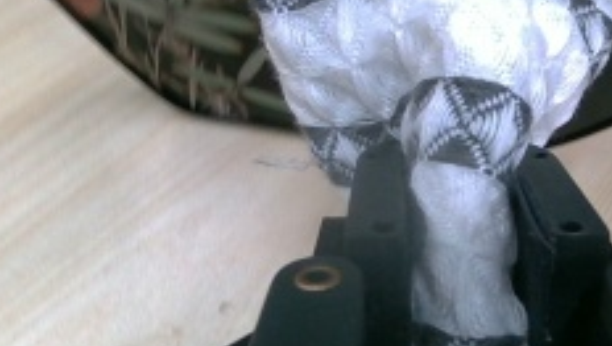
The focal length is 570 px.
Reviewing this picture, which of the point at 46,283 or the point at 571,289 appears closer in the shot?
the point at 571,289

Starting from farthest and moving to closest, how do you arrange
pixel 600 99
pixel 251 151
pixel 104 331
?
pixel 251 151 → pixel 104 331 → pixel 600 99

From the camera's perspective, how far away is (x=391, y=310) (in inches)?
2.92

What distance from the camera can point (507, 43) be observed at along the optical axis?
0.073m

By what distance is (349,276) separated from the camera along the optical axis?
0.068 meters

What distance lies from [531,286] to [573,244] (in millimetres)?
11

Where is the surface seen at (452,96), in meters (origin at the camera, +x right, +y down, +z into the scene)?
(0.019, -0.010, 0.073)

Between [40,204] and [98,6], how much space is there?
0.216ft

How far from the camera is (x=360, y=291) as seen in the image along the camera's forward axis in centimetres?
6.6

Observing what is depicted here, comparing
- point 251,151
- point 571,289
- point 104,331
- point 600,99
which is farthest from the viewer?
point 251,151

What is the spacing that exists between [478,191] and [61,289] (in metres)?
0.144

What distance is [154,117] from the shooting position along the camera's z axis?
199 mm

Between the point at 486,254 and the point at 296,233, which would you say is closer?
the point at 486,254

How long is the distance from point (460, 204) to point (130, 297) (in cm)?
13.2

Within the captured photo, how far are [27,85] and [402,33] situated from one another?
0.521 feet

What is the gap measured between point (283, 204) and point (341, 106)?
0.105 meters

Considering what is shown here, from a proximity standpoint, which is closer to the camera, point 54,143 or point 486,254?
point 486,254

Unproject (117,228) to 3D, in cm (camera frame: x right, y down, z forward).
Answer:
(-5.7, 1.7, 18.7)

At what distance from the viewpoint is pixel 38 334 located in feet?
0.578

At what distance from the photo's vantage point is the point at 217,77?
176 mm

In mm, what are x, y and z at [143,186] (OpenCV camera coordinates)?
(-50, 4, 191)

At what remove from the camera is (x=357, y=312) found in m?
0.063

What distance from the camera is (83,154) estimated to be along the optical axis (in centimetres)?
19.3
